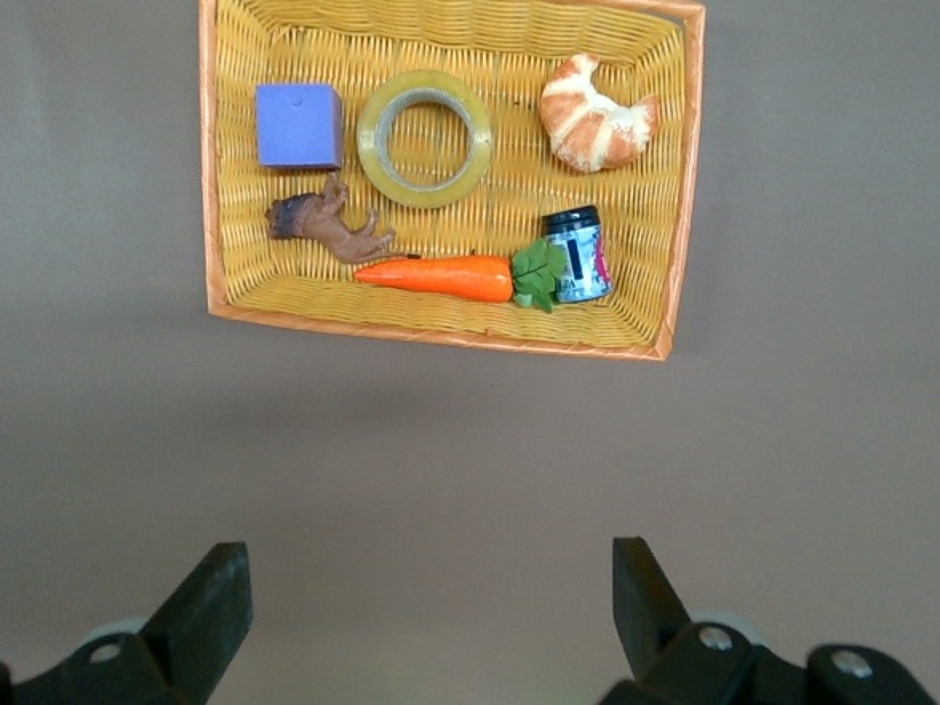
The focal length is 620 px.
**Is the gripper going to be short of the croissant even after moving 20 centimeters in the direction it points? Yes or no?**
yes

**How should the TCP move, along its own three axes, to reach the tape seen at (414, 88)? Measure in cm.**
3.4 centimeters left, then 21.1 centimeters up, then 36.6 centimeters forward

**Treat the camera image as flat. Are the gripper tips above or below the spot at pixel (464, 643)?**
above

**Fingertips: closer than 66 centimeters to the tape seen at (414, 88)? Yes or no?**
yes

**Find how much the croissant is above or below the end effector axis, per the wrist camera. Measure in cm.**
17.5 centimeters up

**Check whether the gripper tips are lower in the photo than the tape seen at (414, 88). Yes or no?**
yes

